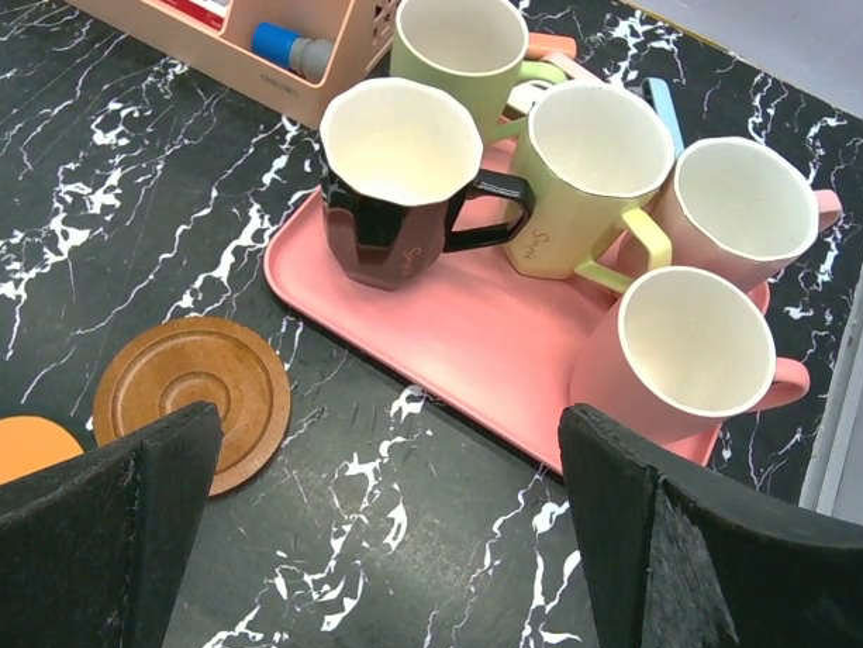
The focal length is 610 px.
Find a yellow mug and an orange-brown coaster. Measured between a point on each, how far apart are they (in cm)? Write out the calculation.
Yellow mug: pixel (593, 158), depth ≈ 35.4 cm
Orange-brown coaster: pixel (199, 359), depth ≈ 36.2 cm
Offset in the image plane ≈ 26.0 cm
Depth offset = 36.2 - 35.4 = 0.8 cm
Straight-line distance = sqrt(offset in the image plane^2 + depth offset^2) = sqrt(26.0^2 + 0.8^2) = 26.0 cm
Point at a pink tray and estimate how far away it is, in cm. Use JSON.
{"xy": [476, 331], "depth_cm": 39.9}
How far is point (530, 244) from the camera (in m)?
0.374
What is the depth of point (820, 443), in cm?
41.2
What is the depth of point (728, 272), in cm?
32.4
